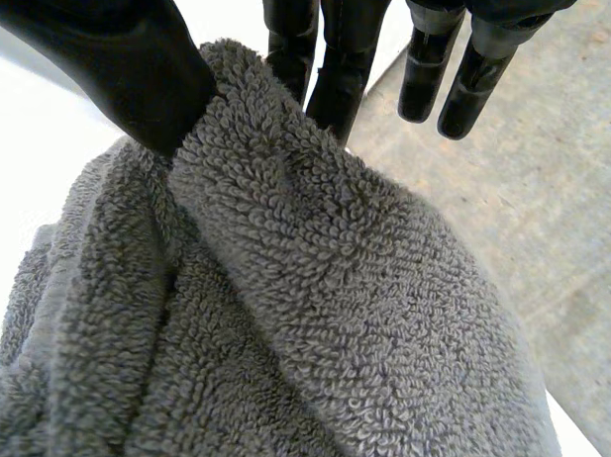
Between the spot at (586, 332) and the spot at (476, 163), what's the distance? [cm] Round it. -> ~31 cm
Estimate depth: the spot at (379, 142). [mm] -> Depth: 845 mm.
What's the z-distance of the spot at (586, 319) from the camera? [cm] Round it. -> Approximately 52 cm.
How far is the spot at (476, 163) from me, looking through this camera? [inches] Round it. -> 27 in or so.
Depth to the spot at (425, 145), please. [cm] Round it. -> 76 cm from the camera.
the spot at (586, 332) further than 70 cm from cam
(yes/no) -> No.
